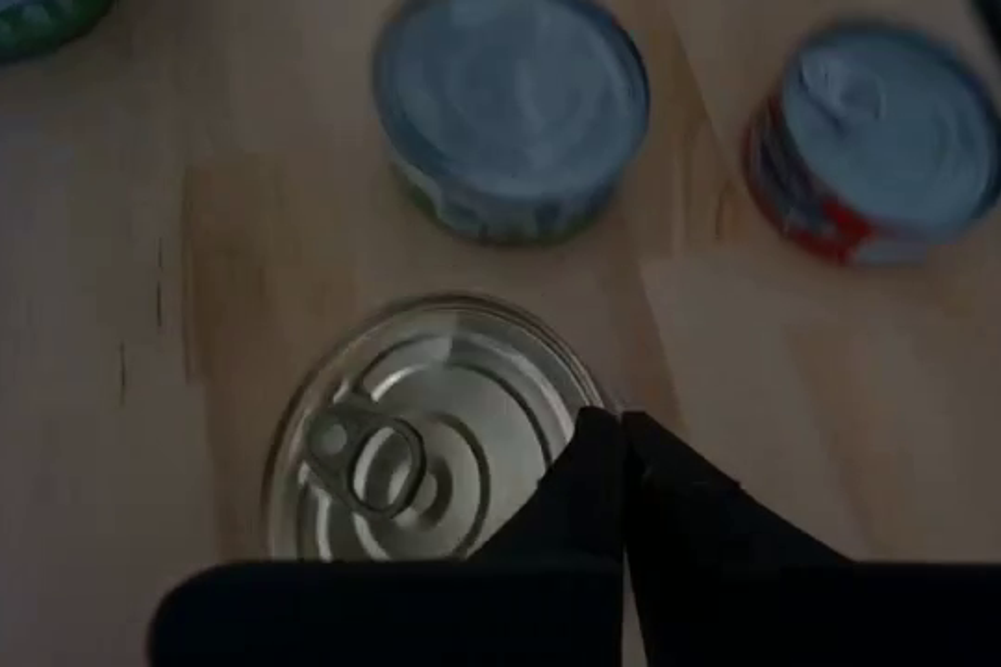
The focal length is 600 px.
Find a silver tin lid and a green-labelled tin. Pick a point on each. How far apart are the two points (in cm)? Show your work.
Silver tin lid: pixel (894, 123), depth ≈ 20.3 cm
Green-labelled tin: pixel (8, 39), depth ≈ 18.3 cm
Offset across the image ≈ 28.3 cm
Depth offset = 20.3 − 18.3 = 2.0 cm
Distance = √(offset across the image² + depth offset²) = √(28.3² + 2.0²) = 28.4 cm
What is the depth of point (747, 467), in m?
0.190
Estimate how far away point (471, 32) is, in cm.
18.5
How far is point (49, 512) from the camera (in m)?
0.155
